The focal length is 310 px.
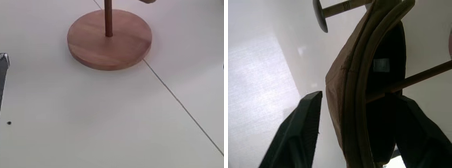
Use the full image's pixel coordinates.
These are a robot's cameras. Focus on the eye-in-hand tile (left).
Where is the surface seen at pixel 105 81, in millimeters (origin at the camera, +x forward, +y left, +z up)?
(453, 10, 4)

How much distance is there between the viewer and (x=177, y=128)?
40.7 centimetres

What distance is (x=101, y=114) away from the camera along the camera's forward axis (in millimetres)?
416

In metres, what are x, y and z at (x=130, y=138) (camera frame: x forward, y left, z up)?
(0.395, -0.021, -0.065)

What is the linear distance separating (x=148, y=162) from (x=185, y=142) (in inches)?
2.11

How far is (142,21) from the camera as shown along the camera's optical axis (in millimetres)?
523

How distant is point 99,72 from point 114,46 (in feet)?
0.17

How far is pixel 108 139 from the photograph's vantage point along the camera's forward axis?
393 millimetres

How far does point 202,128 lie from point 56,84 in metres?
0.20

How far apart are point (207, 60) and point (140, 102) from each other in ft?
0.42

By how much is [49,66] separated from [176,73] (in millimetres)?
184

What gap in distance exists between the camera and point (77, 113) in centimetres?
41.6

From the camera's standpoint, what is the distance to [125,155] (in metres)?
0.38

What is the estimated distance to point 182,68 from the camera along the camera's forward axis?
47.0 cm

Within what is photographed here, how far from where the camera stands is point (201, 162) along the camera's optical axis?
0.38 m

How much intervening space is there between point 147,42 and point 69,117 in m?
0.17

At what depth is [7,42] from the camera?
0.50 meters

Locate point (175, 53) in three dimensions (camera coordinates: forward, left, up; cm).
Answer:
(49.0, -9.5, 4.7)
